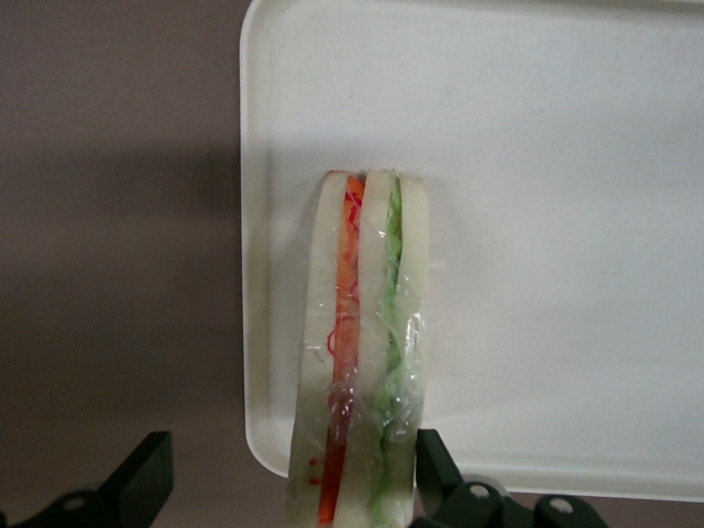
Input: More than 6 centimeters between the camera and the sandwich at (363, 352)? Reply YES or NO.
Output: YES.
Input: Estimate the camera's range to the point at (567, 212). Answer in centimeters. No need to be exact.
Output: Approximately 22 centimeters.
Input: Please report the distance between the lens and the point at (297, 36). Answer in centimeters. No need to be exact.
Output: Approximately 19 centimeters.
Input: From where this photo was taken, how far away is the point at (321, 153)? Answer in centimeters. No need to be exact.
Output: Approximately 21 centimeters.
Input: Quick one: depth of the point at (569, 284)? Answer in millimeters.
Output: Approximately 230 millimeters.
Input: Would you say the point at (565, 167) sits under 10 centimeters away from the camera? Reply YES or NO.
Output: NO.
